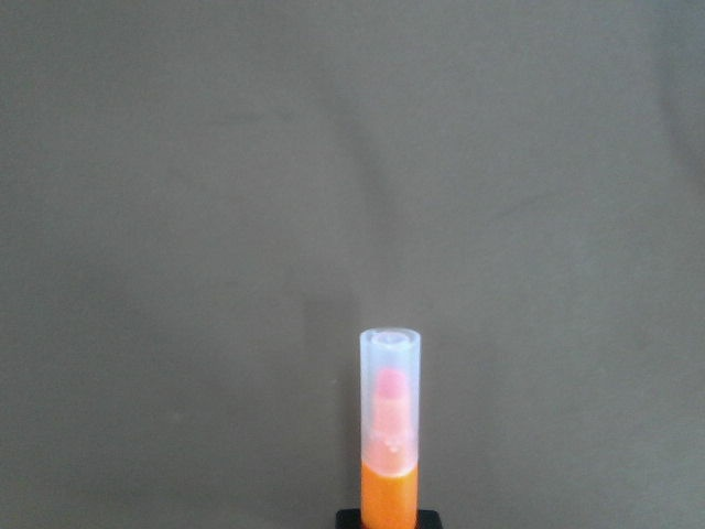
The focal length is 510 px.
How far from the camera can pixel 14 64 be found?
13.8cm

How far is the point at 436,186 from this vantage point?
153 mm

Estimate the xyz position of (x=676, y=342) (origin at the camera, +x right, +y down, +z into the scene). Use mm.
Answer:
(106, 24, 167)

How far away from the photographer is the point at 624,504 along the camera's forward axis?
0.576 ft

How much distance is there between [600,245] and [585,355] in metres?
0.036

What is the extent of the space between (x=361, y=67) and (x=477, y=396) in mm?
107

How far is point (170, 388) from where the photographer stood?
157 mm

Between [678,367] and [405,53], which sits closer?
[405,53]

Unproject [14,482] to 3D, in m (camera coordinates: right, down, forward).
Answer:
(-0.105, 0.066, 0.157)

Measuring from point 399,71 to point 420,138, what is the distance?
20 mm

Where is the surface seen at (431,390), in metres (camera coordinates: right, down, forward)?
(0.025, 0.039, 0.163)

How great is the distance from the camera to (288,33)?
0.142 m

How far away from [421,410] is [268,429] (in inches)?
1.92

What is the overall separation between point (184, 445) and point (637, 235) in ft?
0.512

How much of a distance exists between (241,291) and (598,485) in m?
0.136

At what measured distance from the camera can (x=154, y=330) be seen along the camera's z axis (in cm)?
15.3

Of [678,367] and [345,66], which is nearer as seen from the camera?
[345,66]

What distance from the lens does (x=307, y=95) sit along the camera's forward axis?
14.6cm

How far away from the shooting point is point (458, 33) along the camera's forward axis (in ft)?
0.478

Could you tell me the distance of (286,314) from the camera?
0.156m
